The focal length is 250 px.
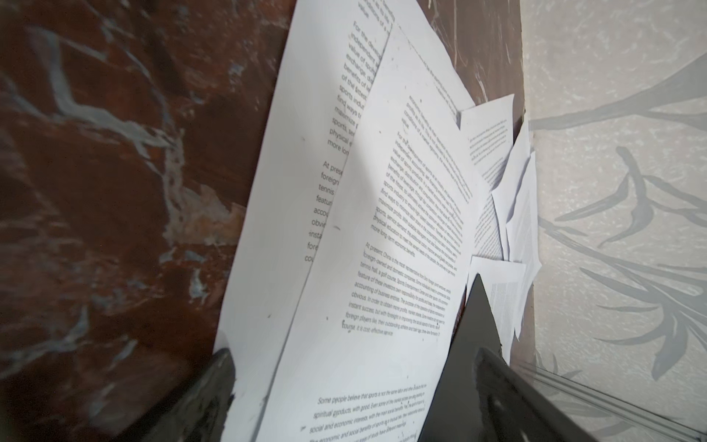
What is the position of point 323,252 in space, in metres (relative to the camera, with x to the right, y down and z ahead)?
(-0.015, 0.015, 0.127)

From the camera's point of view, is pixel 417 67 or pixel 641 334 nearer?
pixel 417 67

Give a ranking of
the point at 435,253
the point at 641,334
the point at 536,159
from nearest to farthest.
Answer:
the point at 435,253, the point at 536,159, the point at 641,334

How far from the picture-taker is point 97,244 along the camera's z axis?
2.69 inches

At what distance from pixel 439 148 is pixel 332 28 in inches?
4.89

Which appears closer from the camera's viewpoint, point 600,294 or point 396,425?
point 396,425

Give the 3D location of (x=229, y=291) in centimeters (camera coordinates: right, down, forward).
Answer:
(-4.7, 2.5, 9.5)

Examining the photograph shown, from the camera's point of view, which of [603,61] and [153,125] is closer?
[153,125]

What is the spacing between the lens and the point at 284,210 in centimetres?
10.9

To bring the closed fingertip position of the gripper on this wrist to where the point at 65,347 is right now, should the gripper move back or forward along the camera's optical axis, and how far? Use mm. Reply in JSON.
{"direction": "back", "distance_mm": 29}

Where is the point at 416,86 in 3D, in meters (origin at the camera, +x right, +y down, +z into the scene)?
(0.046, -0.089, 0.176)

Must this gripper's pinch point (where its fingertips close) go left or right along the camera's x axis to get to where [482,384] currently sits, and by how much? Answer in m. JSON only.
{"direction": "right", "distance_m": 0.046}

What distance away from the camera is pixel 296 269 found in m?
0.12

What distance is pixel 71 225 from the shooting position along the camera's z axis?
0.213 ft

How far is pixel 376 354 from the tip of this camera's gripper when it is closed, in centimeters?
8.1

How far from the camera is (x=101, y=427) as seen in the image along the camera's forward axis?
0.235ft

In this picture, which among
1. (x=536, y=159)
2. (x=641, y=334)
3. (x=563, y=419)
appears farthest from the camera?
(x=641, y=334)

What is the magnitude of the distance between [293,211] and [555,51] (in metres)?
0.51

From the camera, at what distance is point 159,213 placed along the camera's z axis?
0.08 metres

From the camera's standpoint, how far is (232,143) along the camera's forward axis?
0.09 m

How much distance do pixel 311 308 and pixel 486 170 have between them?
27.3 centimetres

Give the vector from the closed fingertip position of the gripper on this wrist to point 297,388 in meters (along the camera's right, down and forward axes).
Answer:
(-0.026, 0.026, 0.027)

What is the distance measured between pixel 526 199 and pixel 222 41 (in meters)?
0.55

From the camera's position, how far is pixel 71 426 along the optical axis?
0.221 feet

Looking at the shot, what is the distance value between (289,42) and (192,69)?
42 millimetres

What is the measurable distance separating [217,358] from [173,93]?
83 millimetres

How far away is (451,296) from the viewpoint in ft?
0.82
